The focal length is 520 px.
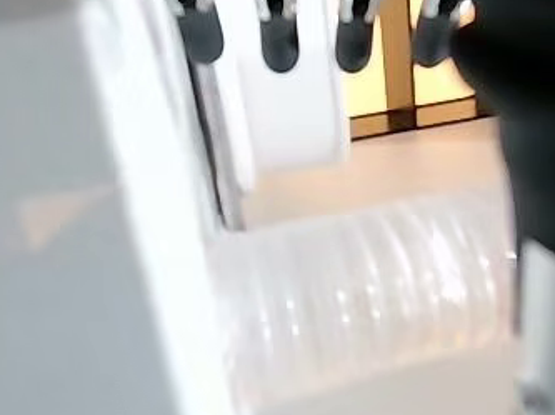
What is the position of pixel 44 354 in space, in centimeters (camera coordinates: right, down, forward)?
(-3.4, 2.2, 8.2)

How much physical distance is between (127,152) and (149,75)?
5.3 cm

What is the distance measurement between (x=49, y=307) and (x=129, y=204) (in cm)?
1.9

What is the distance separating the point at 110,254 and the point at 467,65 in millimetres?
58

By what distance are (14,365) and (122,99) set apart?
44mm

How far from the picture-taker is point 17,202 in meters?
0.077

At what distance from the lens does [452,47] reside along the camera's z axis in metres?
0.066

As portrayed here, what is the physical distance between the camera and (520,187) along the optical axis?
0.066 m

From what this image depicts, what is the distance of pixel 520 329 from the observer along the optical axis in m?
0.080

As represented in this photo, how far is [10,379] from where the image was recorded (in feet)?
0.266

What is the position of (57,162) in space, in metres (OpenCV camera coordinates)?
(-0.030, -0.006, 0.078)

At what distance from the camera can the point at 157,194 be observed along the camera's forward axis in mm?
104

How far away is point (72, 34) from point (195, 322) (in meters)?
0.076

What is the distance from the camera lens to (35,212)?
0.078m

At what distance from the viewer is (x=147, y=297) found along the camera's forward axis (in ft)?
0.284

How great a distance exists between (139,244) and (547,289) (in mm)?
61

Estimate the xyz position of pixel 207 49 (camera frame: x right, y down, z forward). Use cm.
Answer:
(-2.1, -4.9, 16.7)

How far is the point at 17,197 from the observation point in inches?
3.02
